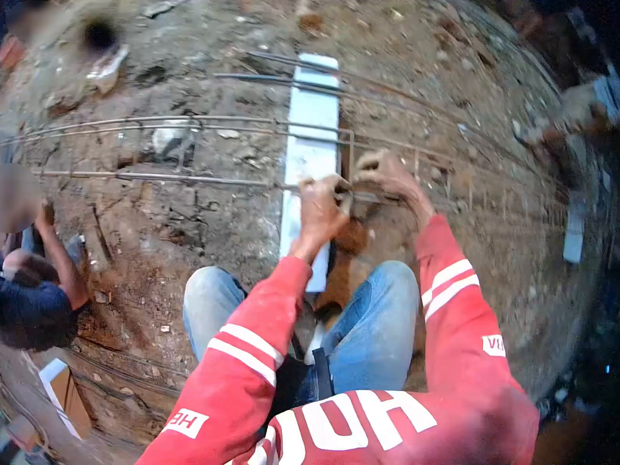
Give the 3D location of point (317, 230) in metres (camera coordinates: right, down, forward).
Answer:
(0.014, -0.004, 0.414)

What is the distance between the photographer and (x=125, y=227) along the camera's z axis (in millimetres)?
651

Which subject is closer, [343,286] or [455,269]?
[455,269]

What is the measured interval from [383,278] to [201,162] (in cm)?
61.5

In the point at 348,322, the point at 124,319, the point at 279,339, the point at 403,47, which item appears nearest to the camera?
the point at 279,339

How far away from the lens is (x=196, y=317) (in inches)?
15.58

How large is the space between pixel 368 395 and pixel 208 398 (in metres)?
0.20

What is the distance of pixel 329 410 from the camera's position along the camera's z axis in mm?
223

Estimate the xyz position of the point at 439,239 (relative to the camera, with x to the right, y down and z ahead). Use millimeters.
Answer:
(225, 14, 368)

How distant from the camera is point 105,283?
2.150 feet

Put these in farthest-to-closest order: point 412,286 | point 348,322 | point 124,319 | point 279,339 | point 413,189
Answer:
point 124,319 > point 348,322 > point 412,286 > point 413,189 > point 279,339

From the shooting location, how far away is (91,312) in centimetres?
64.4

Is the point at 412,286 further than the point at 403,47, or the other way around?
the point at 403,47

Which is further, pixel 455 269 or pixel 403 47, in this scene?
pixel 403 47

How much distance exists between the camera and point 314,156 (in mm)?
528

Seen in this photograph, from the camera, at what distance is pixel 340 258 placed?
2.595ft

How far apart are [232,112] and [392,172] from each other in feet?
1.83

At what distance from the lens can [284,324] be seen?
1.066ft

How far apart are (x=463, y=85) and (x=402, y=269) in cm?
102.0

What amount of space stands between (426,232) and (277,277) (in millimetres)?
265

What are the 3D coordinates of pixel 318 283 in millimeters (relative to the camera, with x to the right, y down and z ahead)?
(21, 117, 544)

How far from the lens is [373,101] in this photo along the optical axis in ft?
2.44

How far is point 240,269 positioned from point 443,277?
1.990 ft
